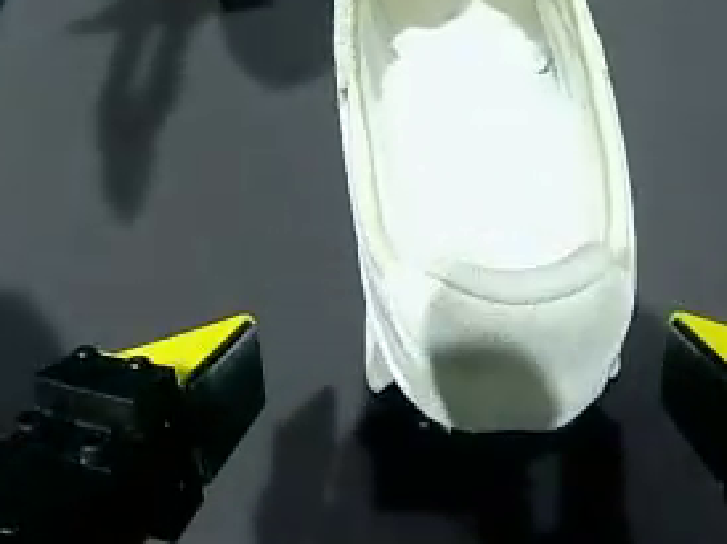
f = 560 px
Q1. The spot at pixel x=640, y=415: less than 40 cm from camera? (yes/no)
A1. yes

Q2. I'd like the distance from the camera to the spot at pixel x=614, y=59. Give it in cm. Tell me briefly.
A2. Approximately 23.2 cm.

Q3. For my depth test, please say which of the spot at pixel x=202, y=197 and the spot at pixel x=693, y=245 is the farther object. Tell me briefly.
A3. Probably the spot at pixel x=202, y=197.

